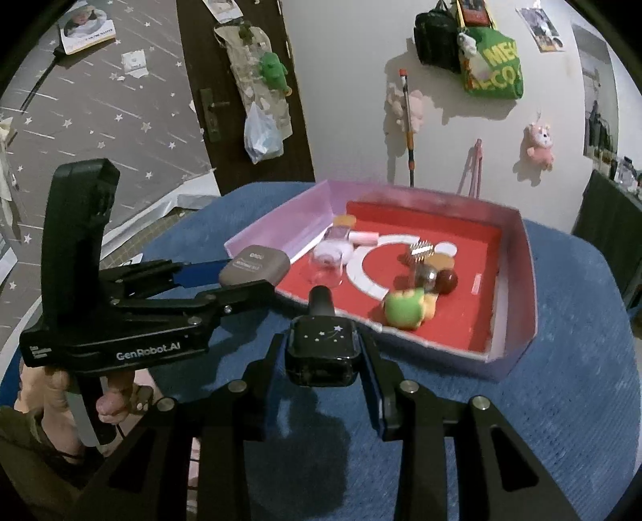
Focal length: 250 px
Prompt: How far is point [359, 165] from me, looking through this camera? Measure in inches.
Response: 56.7 inches.

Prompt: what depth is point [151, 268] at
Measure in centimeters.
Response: 17.1 centimeters.

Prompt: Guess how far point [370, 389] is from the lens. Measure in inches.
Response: 3.4 inches.

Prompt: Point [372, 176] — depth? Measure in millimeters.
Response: 1448 millimeters.

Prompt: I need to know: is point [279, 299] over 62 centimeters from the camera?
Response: No.

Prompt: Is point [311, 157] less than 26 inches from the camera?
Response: No.

